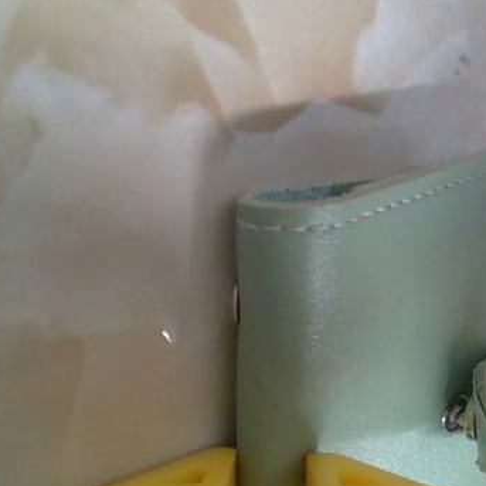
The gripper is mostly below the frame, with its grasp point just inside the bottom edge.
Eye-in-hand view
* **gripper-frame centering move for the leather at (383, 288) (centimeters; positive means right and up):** 1.7, 3.2
